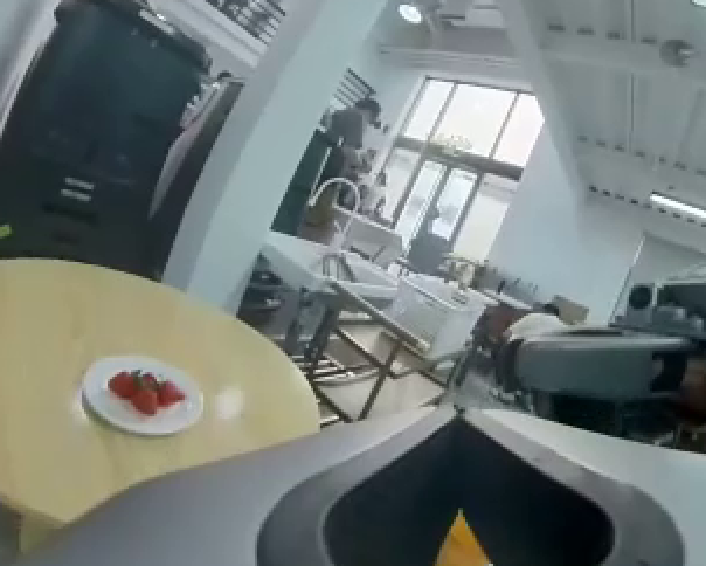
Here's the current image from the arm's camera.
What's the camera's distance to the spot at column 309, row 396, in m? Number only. 0.615
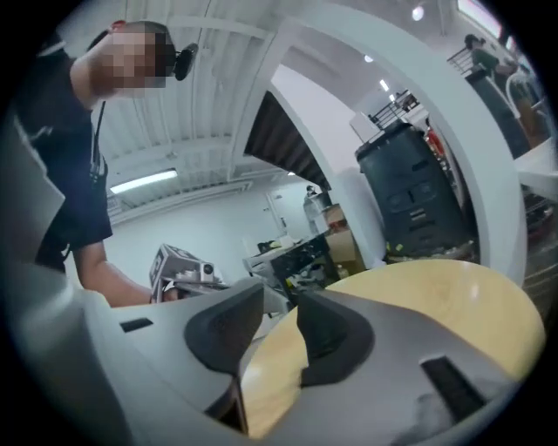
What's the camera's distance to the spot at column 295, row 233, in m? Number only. 3.864
